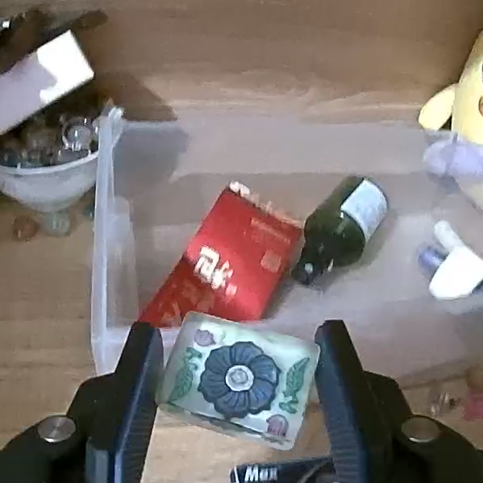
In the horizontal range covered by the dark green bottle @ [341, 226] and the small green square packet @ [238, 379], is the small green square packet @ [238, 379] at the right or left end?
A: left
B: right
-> A: left
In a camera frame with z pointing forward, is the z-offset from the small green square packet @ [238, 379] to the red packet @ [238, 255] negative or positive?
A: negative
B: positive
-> B: positive
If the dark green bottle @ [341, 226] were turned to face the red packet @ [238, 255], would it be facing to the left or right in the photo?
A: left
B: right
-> A: left
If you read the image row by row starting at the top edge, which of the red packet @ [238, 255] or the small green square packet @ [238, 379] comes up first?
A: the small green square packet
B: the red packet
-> B: the red packet
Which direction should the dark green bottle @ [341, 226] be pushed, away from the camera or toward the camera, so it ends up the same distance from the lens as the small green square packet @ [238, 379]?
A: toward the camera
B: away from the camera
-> A: toward the camera
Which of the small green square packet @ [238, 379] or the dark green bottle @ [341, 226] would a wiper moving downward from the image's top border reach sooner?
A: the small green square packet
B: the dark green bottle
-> B: the dark green bottle
